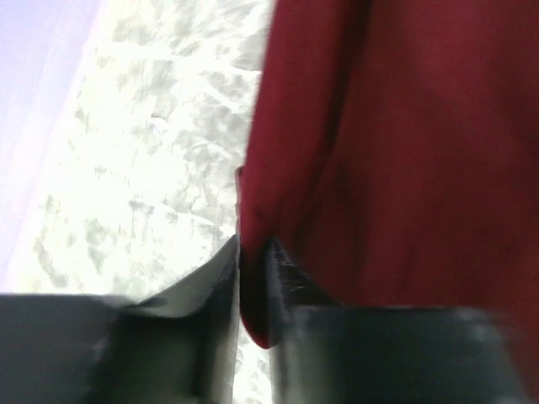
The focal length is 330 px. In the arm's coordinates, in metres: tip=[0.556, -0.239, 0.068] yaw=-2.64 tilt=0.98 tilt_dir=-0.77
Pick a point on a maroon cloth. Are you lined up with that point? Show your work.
Maroon cloth: at (390, 172)
Spot straight below the gripper: (286, 238)
Offset right in the picture ~ 0.056 m
Offset up in the picture ~ 0.033 m
Picture right, in the arm's axes = (cos(yaw), sin(yaw)) = (cos(-2.64), sin(-2.64)) = (-0.877, -0.481)
Picture up, in the arm's axes = (-sin(yaw), cos(yaw)) = (0.481, -0.877)
Move = offset right * picture right + offset up * picture up = 0.056 * (-0.877, -0.481) + 0.033 * (0.481, -0.877) = (-0.033, -0.056) m
New position = tip + move = (0.556, -0.239) + (-0.033, -0.056) = (0.523, -0.295) m
Length of the move = sqrt((-0.033)**2 + (-0.056)**2) = 0.065 m
Lined up (within 0.02 m)? 0.065 >= 0.02, so no
